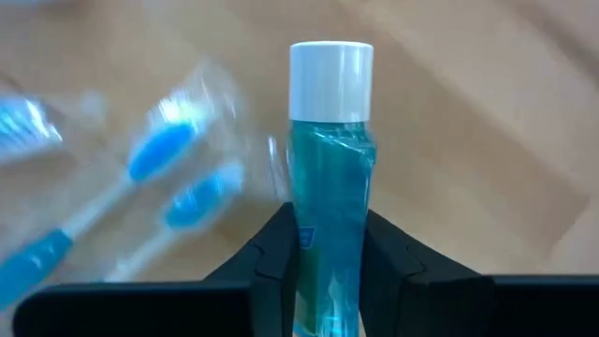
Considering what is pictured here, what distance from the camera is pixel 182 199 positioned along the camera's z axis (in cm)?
10.8

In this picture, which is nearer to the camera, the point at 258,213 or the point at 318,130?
the point at 318,130

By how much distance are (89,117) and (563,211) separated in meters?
0.181

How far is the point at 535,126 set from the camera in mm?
115

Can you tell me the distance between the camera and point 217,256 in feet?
0.368

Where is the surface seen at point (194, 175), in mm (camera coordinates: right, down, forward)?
(-37, 4, 107)

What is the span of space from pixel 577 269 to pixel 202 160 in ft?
0.518

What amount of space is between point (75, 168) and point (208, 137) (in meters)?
0.047

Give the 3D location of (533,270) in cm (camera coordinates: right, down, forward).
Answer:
(9.7, 4.3, 12.4)

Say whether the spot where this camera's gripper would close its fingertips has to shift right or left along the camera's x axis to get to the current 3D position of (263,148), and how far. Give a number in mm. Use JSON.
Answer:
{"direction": "left", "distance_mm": 23}

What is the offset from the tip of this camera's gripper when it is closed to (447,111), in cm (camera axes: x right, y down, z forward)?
(4.4, -3.8, 0.2)

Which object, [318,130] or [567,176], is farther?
[567,176]

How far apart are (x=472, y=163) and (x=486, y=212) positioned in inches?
0.82

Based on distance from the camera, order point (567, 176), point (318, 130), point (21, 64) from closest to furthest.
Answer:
point (318, 130) < point (21, 64) < point (567, 176)

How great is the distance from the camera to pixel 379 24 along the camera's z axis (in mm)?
105

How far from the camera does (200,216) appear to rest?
10.9 centimetres

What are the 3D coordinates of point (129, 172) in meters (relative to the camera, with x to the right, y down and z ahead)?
(-0.058, 0.003, 0.105)

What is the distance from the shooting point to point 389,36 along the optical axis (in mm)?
106

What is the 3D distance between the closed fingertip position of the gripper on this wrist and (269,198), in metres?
0.022

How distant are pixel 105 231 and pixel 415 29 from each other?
130 mm

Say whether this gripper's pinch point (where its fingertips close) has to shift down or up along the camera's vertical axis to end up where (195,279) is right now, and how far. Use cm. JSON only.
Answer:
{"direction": "down", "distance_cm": 2.4}

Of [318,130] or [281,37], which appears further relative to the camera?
[281,37]

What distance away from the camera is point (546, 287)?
0.035 metres

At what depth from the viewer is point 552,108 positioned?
114mm

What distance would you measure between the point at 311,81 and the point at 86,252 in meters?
0.099

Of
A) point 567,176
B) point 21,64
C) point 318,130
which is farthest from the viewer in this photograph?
point 567,176

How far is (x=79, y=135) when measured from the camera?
0.102 m
